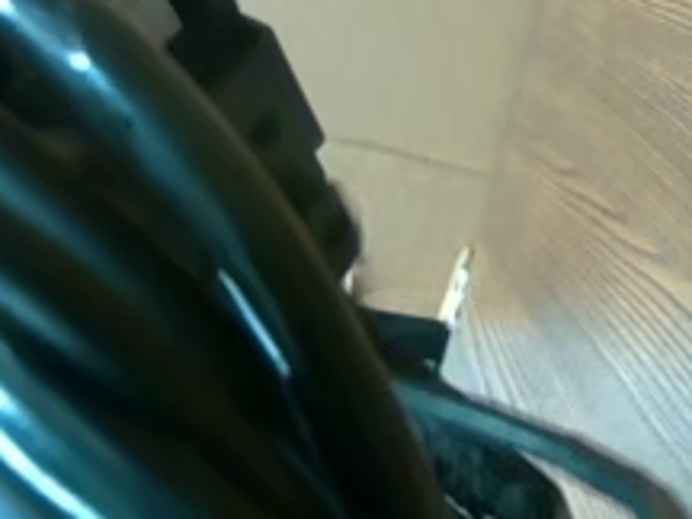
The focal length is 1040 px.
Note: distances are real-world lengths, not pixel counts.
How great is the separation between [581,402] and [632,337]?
78mm

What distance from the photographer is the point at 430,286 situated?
98.4cm

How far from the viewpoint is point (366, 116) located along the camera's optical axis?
0.926m

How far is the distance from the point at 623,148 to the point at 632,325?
129mm

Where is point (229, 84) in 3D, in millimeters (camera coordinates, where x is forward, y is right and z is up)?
(182, -18, 28)

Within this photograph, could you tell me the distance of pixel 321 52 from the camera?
905 millimetres

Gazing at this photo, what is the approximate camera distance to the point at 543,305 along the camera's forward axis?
768 mm

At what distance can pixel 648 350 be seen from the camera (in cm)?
57.8

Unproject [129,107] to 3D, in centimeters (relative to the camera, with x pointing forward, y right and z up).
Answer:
(7.4, -1.4, 1.0)

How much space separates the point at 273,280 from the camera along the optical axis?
74 millimetres

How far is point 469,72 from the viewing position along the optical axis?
3.010ft

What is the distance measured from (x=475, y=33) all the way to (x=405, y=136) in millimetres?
107

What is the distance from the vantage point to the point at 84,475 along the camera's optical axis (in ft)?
0.232

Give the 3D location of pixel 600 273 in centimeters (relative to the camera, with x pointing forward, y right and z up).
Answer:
(66.9, 16.7, -0.9)

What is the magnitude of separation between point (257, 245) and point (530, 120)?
826 mm

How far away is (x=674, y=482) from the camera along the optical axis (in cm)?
52.2
